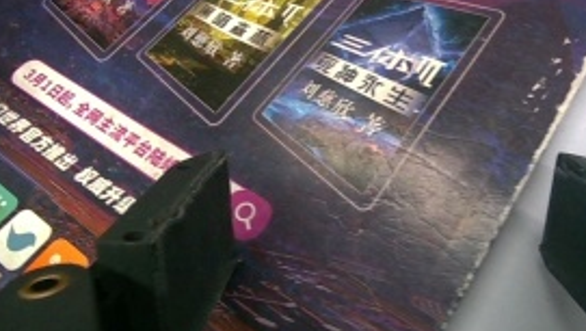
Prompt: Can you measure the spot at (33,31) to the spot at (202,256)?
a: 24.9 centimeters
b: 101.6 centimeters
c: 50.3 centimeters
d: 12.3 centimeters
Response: d: 12.3 centimeters

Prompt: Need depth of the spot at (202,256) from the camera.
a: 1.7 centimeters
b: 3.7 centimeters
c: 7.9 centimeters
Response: c: 7.9 centimeters

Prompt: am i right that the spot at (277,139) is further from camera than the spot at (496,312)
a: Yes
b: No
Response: a: Yes

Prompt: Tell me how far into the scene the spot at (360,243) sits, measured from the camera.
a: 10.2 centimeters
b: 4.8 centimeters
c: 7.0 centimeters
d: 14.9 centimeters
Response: a: 10.2 centimeters

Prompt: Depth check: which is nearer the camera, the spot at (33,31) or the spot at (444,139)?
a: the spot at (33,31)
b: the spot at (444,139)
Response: b: the spot at (444,139)

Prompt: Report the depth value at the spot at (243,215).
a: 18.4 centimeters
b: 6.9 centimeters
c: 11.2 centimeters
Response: c: 11.2 centimeters

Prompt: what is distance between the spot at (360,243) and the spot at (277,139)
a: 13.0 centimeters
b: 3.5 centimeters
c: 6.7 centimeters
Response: b: 3.5 centimeters

